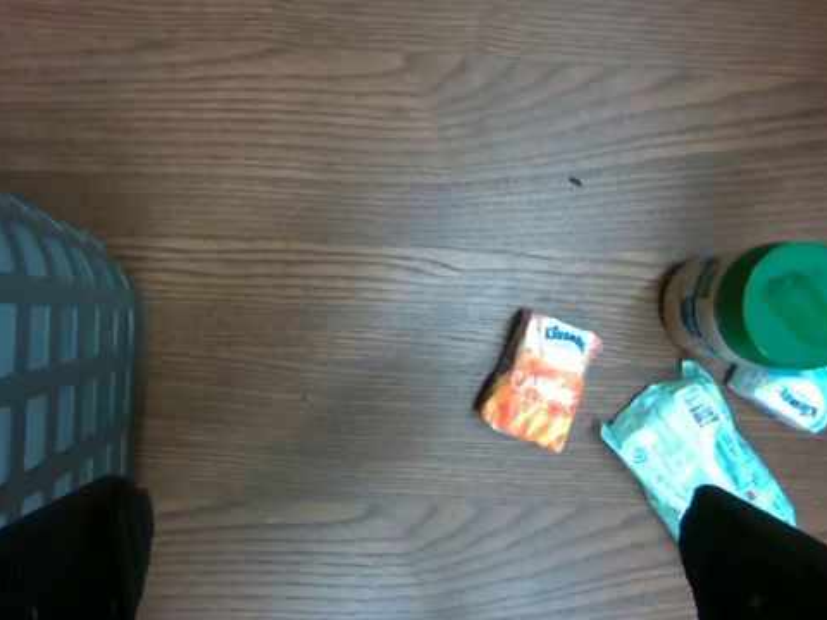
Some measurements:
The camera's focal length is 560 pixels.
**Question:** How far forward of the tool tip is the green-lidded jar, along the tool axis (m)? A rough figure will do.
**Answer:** 0.18

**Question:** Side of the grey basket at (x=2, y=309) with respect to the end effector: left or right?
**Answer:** left

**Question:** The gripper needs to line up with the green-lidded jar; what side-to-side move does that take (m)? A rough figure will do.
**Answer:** right: 0.18

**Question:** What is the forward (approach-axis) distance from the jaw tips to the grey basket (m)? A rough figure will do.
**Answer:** 0.10

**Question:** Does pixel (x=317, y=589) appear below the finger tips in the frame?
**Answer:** yes

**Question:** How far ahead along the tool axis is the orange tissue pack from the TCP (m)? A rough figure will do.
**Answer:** 0.20

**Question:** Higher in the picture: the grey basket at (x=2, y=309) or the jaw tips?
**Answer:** the grey basket at (x=2, y=309)

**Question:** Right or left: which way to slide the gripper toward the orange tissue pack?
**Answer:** right

